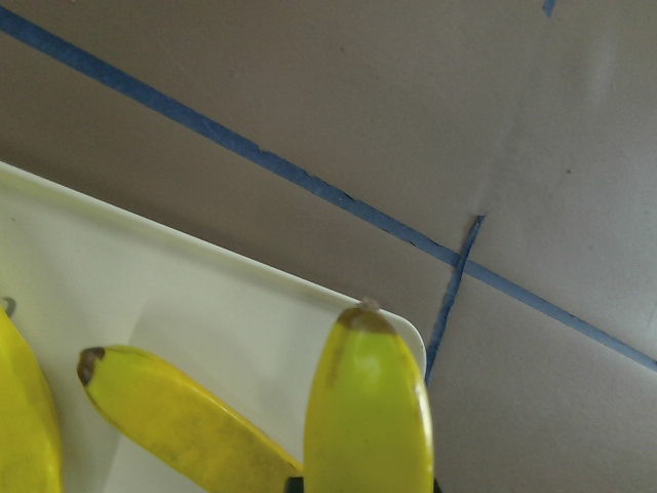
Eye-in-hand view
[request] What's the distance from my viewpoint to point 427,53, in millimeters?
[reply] Around 312 millimeters
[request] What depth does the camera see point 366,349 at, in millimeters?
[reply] Around 138 millimeters
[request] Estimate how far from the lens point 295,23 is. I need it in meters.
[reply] Around 0.268 meters
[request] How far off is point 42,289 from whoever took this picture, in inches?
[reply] Around 8.6 inches
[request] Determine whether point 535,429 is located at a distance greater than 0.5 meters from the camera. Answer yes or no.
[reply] No
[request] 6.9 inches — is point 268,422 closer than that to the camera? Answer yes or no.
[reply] No
